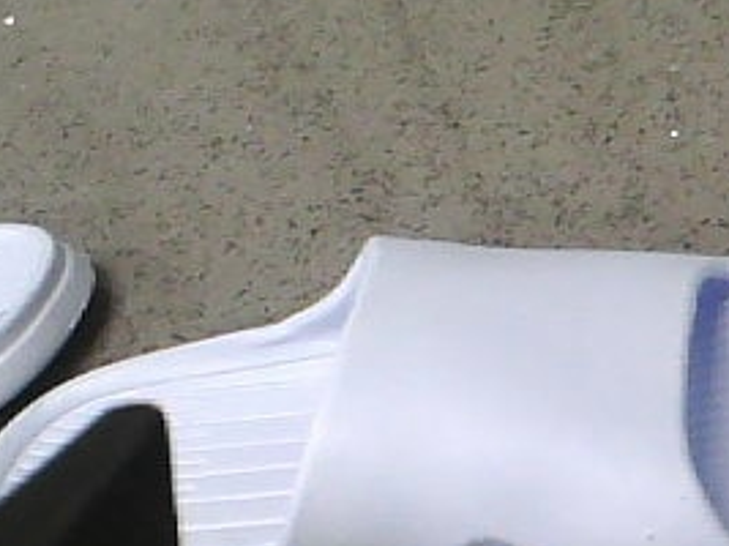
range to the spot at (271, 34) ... 54cm.
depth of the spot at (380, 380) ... 28cm.
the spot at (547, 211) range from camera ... 39cm.
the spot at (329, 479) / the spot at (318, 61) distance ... 26cm.
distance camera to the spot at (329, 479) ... 28cm.
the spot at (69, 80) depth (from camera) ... 58cm.
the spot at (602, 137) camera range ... 41cm.
